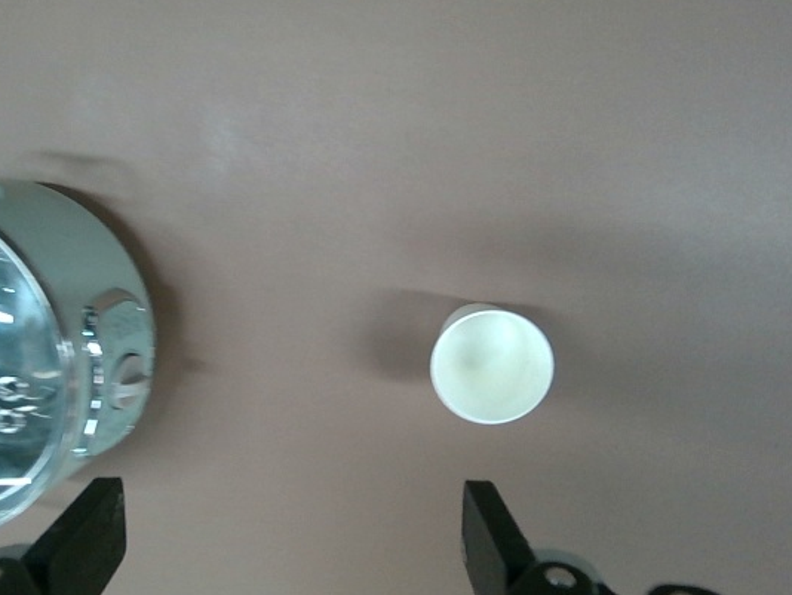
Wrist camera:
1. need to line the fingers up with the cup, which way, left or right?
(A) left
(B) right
(B) right
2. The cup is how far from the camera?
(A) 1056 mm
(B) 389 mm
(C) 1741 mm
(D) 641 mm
(B) 389 mm
